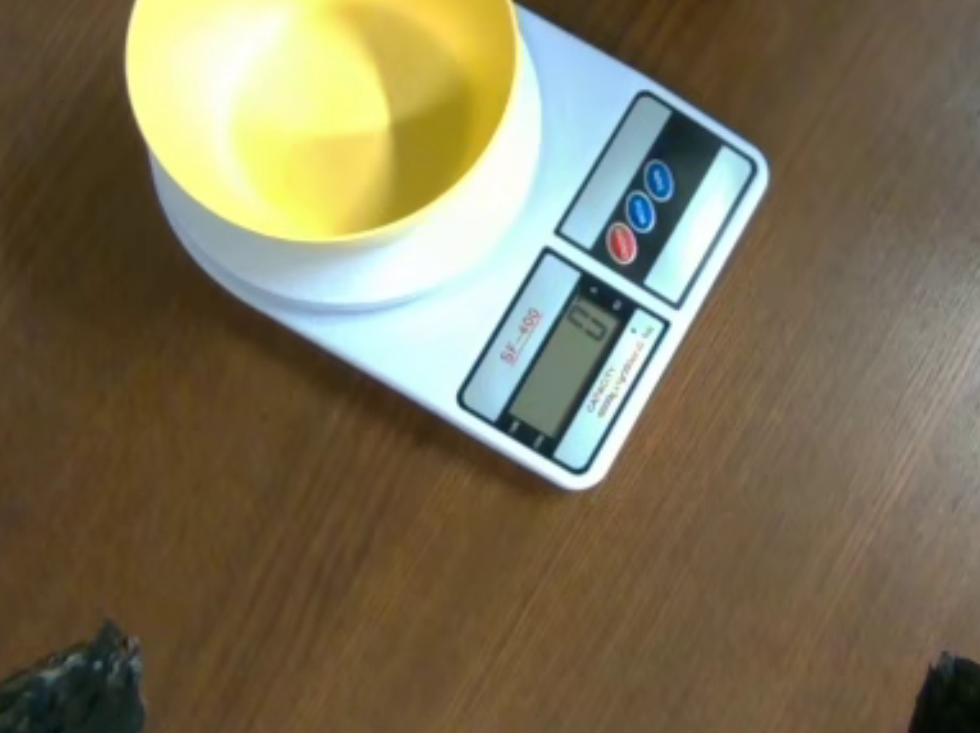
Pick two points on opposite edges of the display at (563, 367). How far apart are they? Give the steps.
True span: about 5.0 cm
Endpoints: (531, 424), (597, 308)
Apparent span = sqrt((597 - 531)^2 + (424 - 308)^2) = 133 px
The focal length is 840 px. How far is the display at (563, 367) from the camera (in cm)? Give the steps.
Distance = focal length * true span / apparent span = 840 * 5.0 / 133 = 31.6 cm
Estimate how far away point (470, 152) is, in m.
0.283
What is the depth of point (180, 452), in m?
0.321
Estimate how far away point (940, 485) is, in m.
0.329
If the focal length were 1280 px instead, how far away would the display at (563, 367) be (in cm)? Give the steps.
Distance = focal length * true span / apparent span = 1280 * 5.0 / 133 = 48.1 cm
